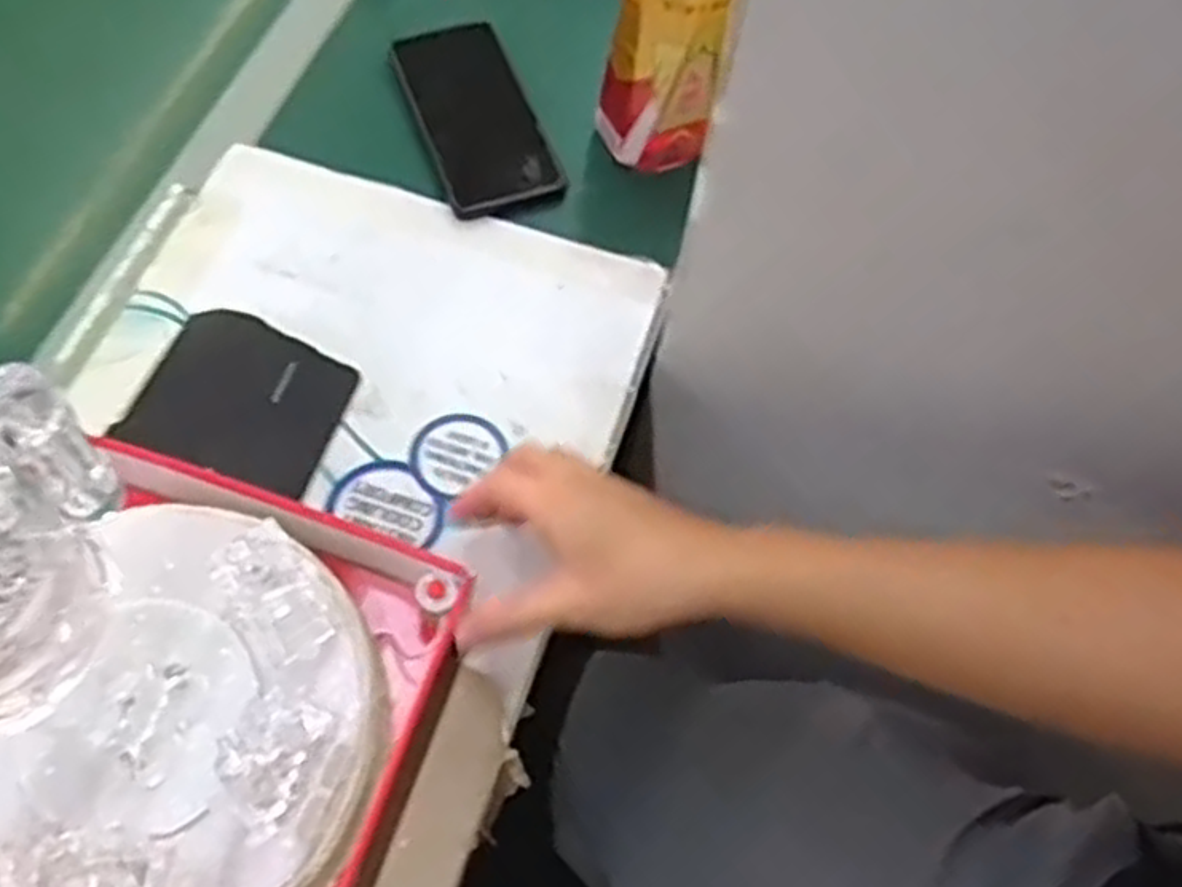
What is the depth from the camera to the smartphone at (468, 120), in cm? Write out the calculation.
Edge pixels: (437, 30), (512, 209)
Real size across the view ≈ 13.3 cm
Apparent size = sqrt((512 - 437)^2 + (209 - 30)^2) = 194 px
Focal length ≈ 1060 px
Depth = focal length * real size / apparent size = 1060 * 13.3 / 194 = 72.7 cm
